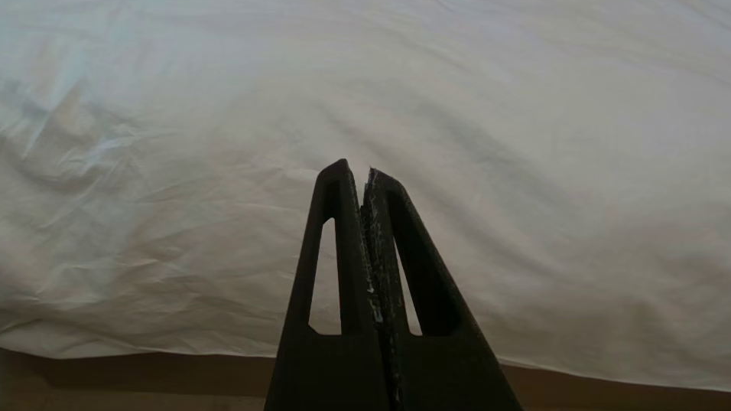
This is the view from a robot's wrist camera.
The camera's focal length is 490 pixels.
Query: I want to know how far the surface at (600, 76) is from the camera.
Result: 432 millimeters
Query: I need to know which is nearer the camera, the surface at (138, 254) or the floor at (65, 404).
Result: the surface at (138, 254)
Query: distance from camera to the surface at (50, 110)?
Result: 360 millimeters
Query: Let me know the depth of the surface at (226, 380).
Result: 785 millimeters
Query: Along the viewing direction, how far away is the surface at (522, 115)?
Result: 398 millimeters
